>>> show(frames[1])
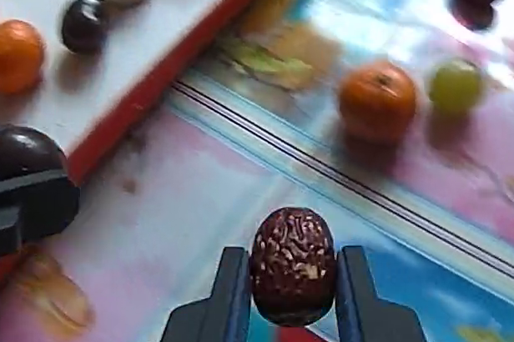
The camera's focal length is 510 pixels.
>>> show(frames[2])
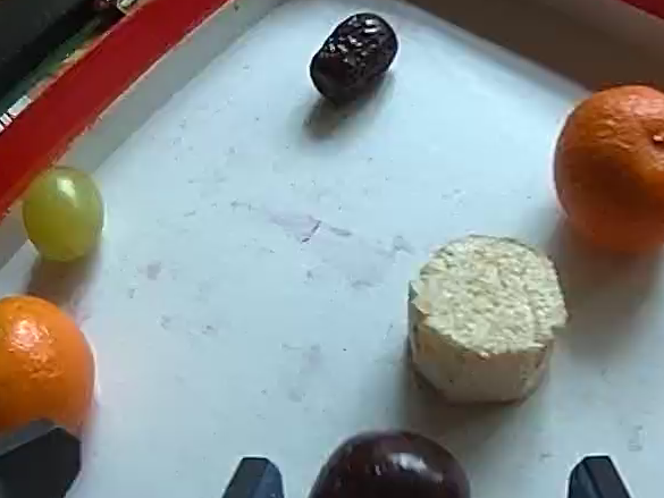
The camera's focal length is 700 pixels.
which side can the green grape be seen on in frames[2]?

left

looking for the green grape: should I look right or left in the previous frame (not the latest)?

right

